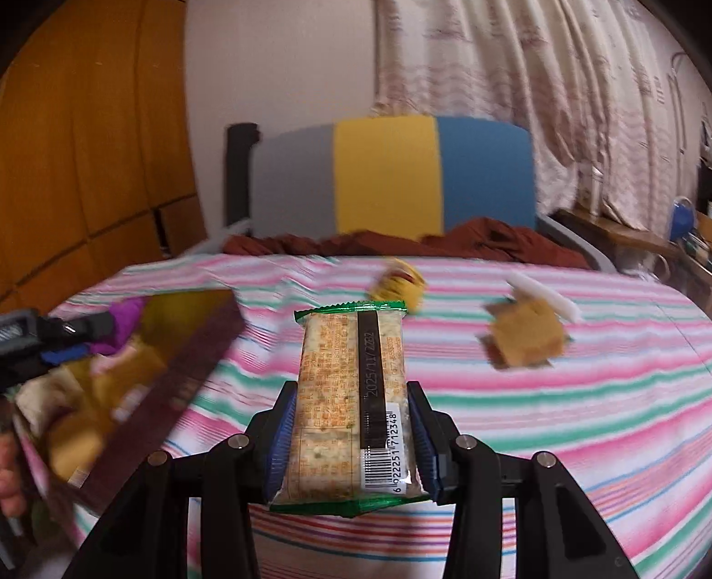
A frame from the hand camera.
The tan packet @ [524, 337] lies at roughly 223 millimetres from the camera.
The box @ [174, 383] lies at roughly 183 millimetres from the camera.
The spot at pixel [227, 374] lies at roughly 244 millimetres from the camera.
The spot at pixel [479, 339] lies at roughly 275 millimetres from the camera.
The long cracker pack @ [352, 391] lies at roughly 102 millimetres from the camera.
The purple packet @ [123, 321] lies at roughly 140 millimetres from the camera.
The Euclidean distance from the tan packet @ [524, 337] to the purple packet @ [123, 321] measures 322 millimetres.
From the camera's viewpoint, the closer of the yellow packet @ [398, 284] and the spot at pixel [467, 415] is the spot at pixel [467, 415].
